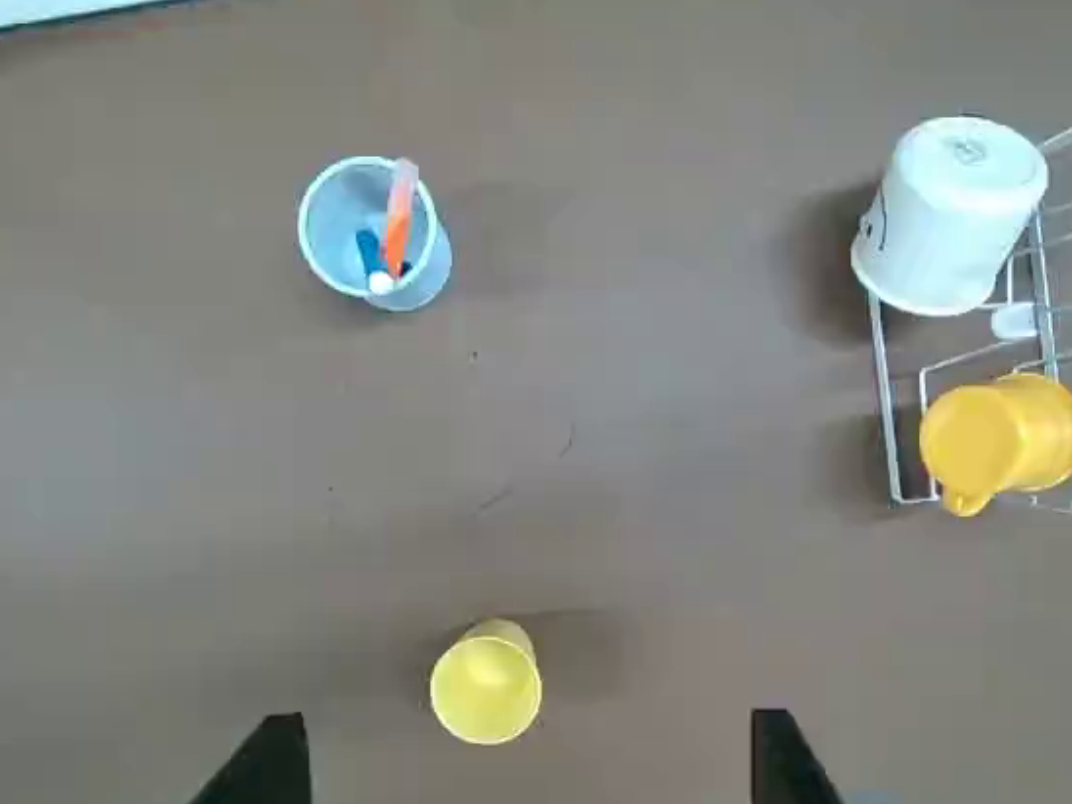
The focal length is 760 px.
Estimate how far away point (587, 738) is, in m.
0.604
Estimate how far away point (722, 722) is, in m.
0.603
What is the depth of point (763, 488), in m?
0.592
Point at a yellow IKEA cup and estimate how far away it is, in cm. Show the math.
Location: (1012, 435)
Edges: (985, 384), (1023, 489)
Apparent size = sqrt((1023 - 985)**2 + (489 - 384)**2) = 112 px
Actual size ~ 6.6 cm
Distance = focal length * actual size / apparent size = 760 * 6.6 / 112 = 44.8 cm
